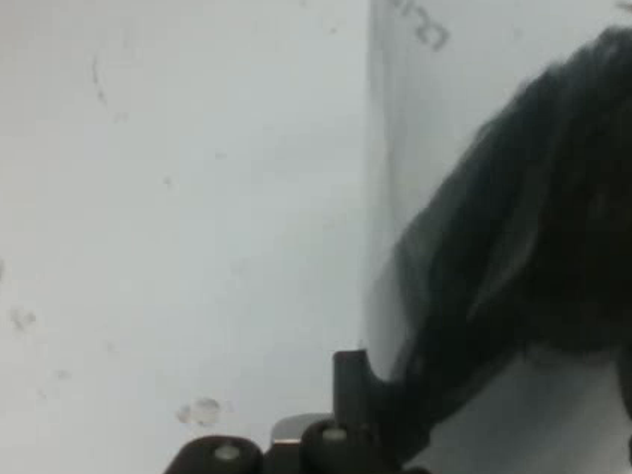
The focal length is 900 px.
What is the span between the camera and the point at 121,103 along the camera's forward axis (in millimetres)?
490

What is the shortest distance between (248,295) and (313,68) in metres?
0.120

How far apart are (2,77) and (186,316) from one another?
224 millimetres

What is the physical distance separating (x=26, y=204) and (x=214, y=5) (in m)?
0.147

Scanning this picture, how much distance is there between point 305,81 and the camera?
1.451 feet

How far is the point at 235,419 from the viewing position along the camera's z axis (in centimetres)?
37.8

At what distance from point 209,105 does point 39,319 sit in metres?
0.135

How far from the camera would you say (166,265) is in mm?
430

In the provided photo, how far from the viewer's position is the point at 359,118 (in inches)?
16.46

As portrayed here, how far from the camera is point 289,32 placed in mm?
461

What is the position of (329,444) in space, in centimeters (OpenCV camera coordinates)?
(0.2, 3.1, 13.5)

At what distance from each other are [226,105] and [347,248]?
0.115 metres

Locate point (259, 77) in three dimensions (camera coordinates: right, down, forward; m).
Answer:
(-0.029, -0.081, 0.457)

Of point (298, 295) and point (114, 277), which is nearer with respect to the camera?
point (298, 295)

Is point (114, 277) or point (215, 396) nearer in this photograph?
point (215, 396)

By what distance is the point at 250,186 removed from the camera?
1.408 ft

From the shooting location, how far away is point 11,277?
46.9cm

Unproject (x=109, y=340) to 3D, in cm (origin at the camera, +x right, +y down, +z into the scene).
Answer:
(-9.6, 4.8, 42.5)

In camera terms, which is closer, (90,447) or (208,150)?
(90,447)

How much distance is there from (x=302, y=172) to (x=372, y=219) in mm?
51

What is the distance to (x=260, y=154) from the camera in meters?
0.435
